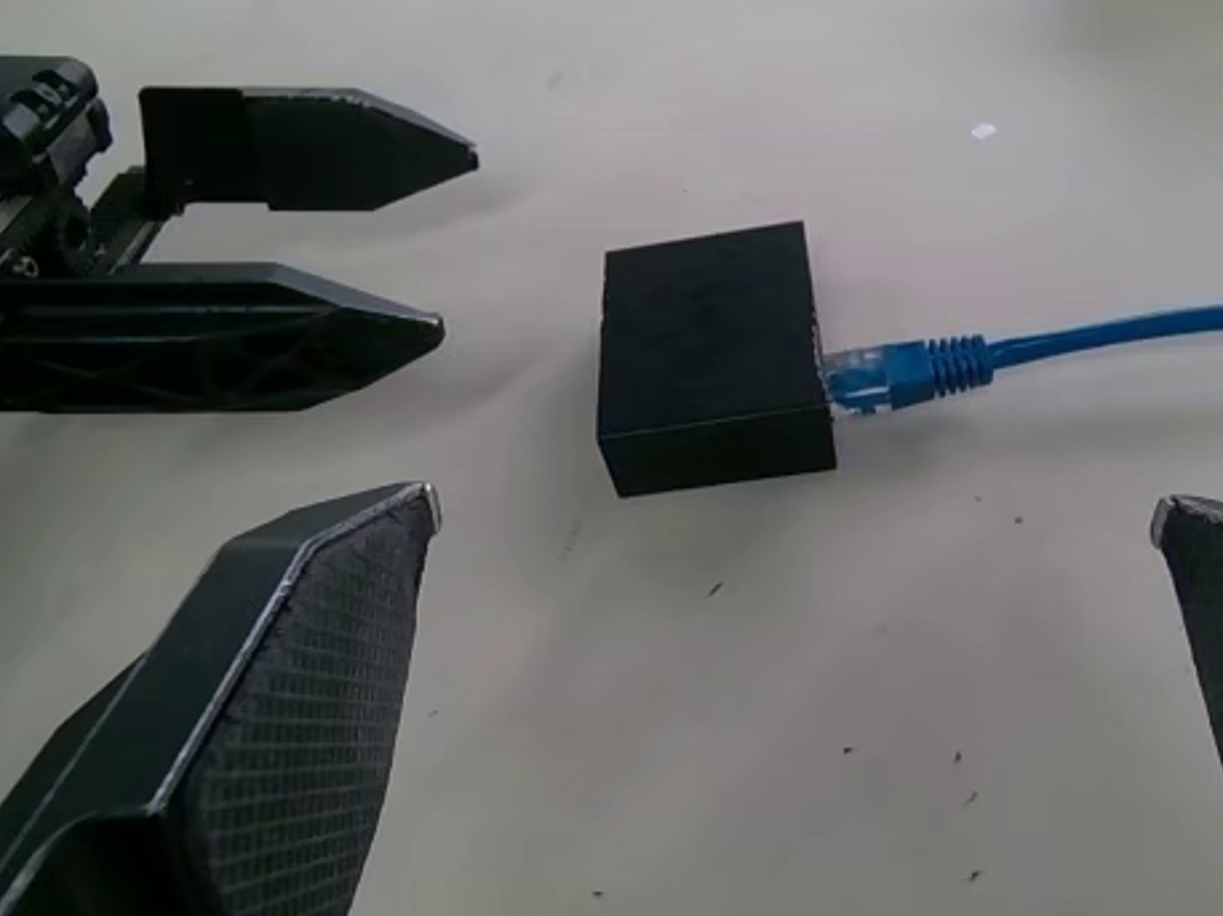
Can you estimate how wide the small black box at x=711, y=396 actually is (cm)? approx. 4.3 centimeters
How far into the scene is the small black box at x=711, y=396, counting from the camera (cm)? approx. 20.3 centimeters
